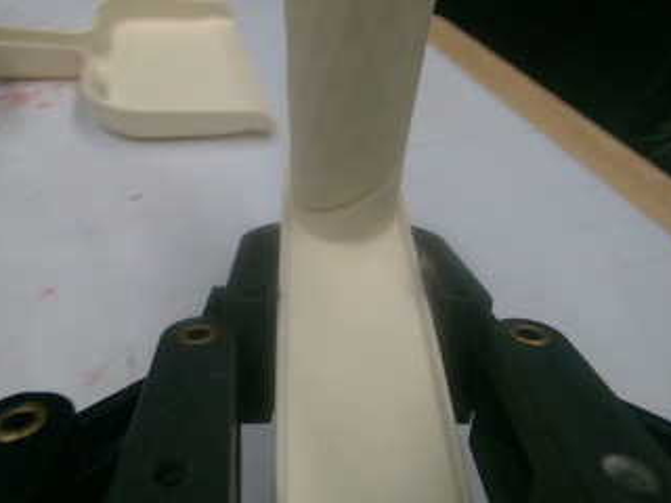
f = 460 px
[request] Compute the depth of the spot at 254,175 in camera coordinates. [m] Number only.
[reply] 0.241
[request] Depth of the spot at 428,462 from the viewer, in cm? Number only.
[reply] 6.7
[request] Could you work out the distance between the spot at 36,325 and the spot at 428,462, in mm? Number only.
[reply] 152
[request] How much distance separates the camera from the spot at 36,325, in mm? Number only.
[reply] 157
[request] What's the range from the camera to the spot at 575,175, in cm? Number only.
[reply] 30.0
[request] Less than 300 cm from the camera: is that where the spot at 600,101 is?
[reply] Yes
